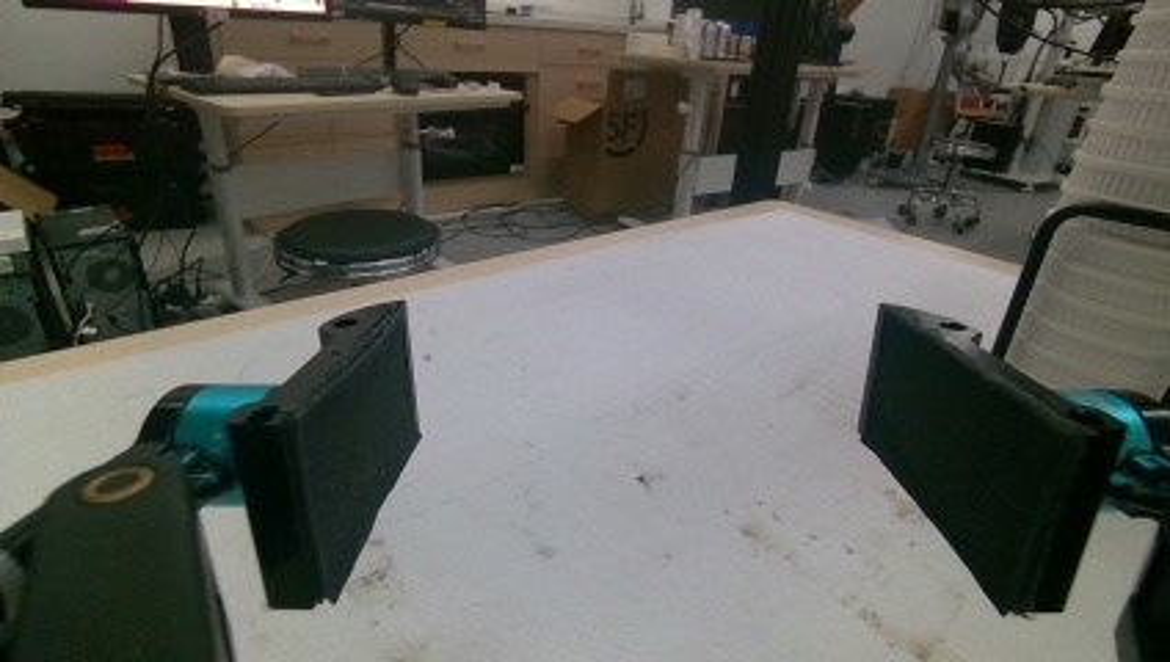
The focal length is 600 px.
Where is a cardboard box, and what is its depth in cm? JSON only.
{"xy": [622, 131], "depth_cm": 258.7}
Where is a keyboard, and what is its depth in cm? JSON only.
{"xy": [205, 84], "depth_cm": 130.9}
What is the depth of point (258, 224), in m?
1.791
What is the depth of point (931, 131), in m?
3.625
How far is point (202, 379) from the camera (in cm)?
32.3
